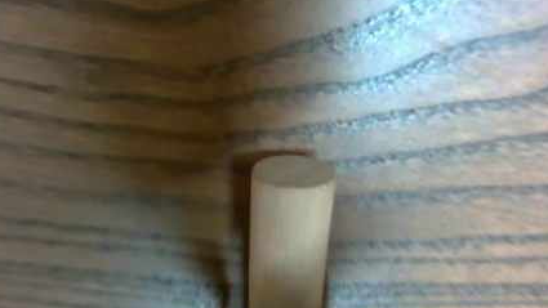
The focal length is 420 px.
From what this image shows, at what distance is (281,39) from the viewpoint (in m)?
0.08

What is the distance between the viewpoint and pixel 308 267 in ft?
0.25

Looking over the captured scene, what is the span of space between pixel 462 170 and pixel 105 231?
78 mm

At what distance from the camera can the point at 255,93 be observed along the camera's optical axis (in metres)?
0.08

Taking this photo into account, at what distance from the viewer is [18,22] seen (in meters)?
0.08

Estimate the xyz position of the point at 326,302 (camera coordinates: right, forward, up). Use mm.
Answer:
(13, 98, -35)

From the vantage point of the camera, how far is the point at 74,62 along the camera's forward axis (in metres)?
0.08

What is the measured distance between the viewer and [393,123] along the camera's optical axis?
0.278 ft

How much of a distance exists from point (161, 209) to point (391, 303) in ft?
0.19

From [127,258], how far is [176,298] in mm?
15

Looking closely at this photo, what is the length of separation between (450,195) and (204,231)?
0.05 meters

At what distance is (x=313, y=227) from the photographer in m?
0.07

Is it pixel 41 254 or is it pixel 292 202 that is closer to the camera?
pixel 292 202

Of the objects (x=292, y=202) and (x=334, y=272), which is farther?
(x=334, y=272)

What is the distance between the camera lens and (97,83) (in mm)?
82

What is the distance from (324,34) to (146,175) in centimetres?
4.6

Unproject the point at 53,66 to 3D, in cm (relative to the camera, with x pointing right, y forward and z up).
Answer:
(-4.2, 8.1, 1.7)

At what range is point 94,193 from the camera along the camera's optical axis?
89mm

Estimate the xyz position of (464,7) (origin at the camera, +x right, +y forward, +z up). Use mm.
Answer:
(35, 79, 27)

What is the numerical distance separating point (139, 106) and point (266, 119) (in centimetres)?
2.5
